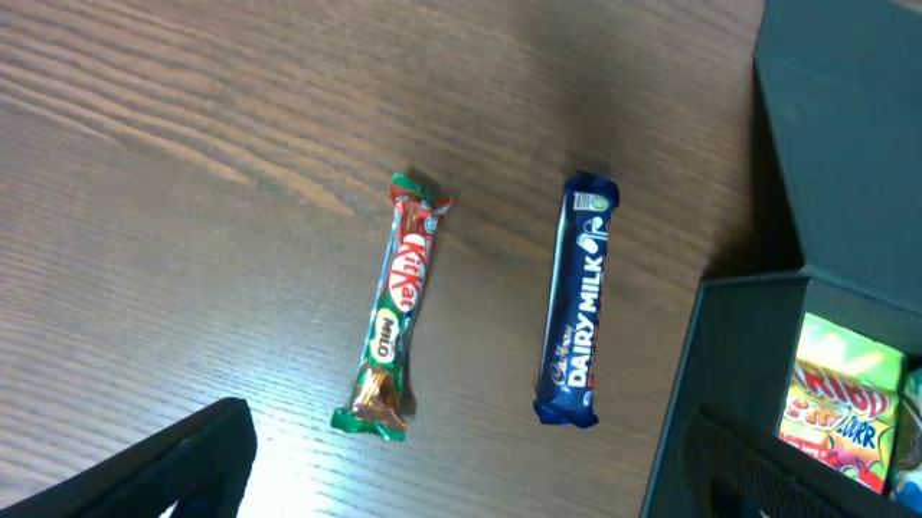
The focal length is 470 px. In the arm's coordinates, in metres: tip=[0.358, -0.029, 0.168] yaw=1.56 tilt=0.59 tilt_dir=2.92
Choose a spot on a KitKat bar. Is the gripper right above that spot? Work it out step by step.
KitKat bar: pixel (396, 311)
Where the gripper would land: (419, 355)
Offset right in the image ≈ -0.013 m
Offset up in the image ≈ 0.025 m
Image right, in the arm's axes = (cos(yaw), sin(yaw)) = (cos(1.56), sin(1.56)) = (0.011, 1.000)
Image up, in the arm's axes = (-sin(yaw), cos(yaw)) = (-1.000, 0.011)
Move = offset right × image right + offset up × image up = -0.013 × (0.011, 1.000) + 0.025 × (-1.000, 0.011) = (-0.025, -0.013) m
New position = tip + move = (0.358, -0.029) + (-0.025, -0.013) = (0.333, -0.042) m
Distance to move = √((-0.025)² + (-0.013)²) = 0.028 m
Lined up (within 0.02 m)? 0.028 ≥ 0.02, so no
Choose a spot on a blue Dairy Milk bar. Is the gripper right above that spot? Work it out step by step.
Blue Dairy Milk bar: pixel (579, 301)
Where the gripper would land: (419, 355)
Offset right in the image ≈ 0.087 m
Offset up in the image ≈ 0.032 m
Image right, in the arm's axes = (cos(yaw), sin(yaw)) = (cos(1.56), sin(1.56)) = (0.011, 1.000)
Image up, in the arm's axes = (-sin(yaw), cos(yaw)) = (-1.000, 0.011)
Move = offset right × image right + offset up × image up = 0.087 × (0.011, 1.000) + 0.032 × (-1.000, 0.011) = (-0.031, 0.087) m
New position = tip + move = (0.358, -0.029) + (-0.031, 0.087) = (0.327, 0.058) m
Distance to move = √((-0.031)² + 0.087²) = 0.092 m
Lined up (within 0.02 m)? 0.092 ≥ 0.02, so no
